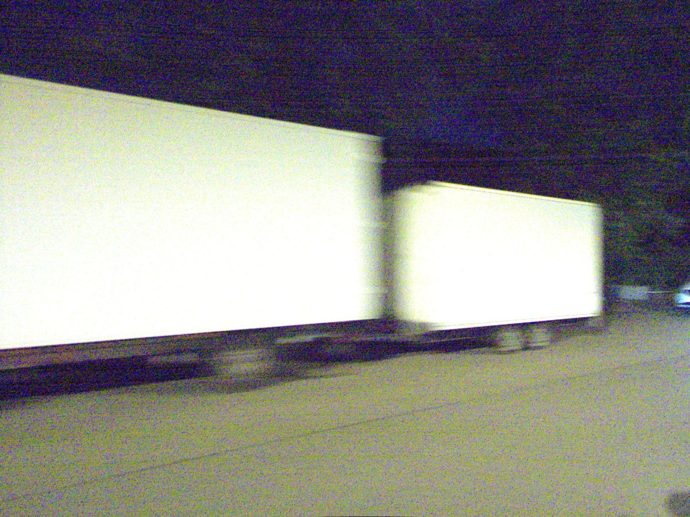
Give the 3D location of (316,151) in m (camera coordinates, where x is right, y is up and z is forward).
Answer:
(-0.36, 1.32, 5.49)

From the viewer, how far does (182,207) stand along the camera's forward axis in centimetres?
476

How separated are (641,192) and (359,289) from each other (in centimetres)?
1378

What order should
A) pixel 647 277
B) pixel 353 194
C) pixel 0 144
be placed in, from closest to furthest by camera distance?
1. pixel 0 144
2. pixel 353 194
3. pixel 647 277

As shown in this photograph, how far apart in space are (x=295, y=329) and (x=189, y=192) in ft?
7.33

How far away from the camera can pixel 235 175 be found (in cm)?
501

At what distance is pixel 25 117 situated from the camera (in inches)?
163

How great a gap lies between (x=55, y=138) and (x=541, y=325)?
25.1 feet

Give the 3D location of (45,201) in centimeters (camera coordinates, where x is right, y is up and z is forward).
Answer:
(-283, 52, 420)

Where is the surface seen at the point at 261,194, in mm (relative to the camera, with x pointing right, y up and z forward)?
(-991, 738, 5126)

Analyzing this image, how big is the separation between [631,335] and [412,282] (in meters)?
5.45

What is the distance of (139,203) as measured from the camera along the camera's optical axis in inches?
179

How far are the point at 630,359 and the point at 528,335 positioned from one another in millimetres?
1612

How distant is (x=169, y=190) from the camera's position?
471cm

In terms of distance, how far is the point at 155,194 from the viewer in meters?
4.64

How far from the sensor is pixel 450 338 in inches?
329

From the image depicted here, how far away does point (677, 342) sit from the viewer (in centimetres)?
799

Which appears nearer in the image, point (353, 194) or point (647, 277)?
point (353, 194)

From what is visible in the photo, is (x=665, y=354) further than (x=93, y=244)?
Yes

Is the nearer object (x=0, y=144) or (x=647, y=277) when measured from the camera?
(x=0, y=144)

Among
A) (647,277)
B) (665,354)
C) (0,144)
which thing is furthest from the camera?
(647,277)

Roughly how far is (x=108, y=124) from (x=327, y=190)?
246 cm

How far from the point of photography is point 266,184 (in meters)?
5.17
